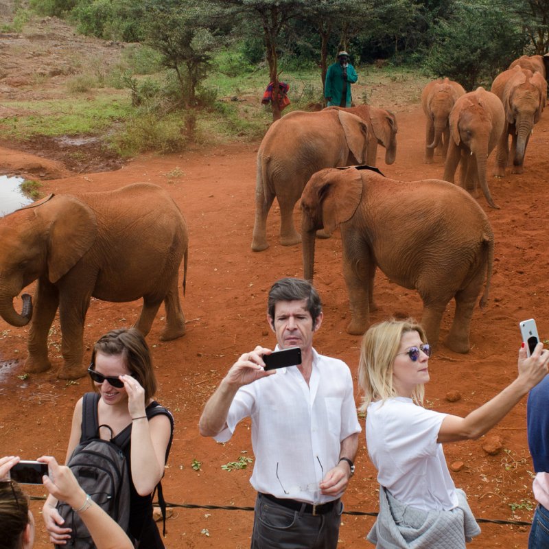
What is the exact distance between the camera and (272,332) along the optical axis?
7.69m

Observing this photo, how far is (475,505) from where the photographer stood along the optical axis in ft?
15.6

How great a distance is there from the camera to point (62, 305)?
263 inches

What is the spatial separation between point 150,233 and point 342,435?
14.0 feet

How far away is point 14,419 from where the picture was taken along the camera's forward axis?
20.4 feet

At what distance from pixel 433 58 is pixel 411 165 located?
8042mm

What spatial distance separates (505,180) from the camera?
40.9ft

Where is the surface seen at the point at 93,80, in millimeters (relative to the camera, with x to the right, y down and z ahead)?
(-6496, -6965, 24797)

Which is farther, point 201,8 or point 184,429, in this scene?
point 201,8

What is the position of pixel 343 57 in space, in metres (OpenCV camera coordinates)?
(1.43, -4.48, 14.27)

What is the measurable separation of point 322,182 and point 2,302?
3.45 metres

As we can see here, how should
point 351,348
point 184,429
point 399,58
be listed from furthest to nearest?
point 399,58, point 351,348, point 184,429

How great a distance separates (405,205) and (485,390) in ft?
6.36

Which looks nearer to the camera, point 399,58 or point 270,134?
point 270,134

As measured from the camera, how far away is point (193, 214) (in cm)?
1179

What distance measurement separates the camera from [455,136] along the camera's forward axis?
11.2 m

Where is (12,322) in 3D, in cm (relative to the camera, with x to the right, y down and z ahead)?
(-239, 44, 631)

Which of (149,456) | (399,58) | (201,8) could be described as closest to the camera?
(149,456)

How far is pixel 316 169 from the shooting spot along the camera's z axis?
10.1m

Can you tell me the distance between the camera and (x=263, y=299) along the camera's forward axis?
8.59 meters

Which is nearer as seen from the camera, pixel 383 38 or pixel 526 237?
pixel 526 237

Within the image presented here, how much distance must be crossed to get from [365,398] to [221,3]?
51.8ft

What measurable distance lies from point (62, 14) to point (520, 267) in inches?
1350
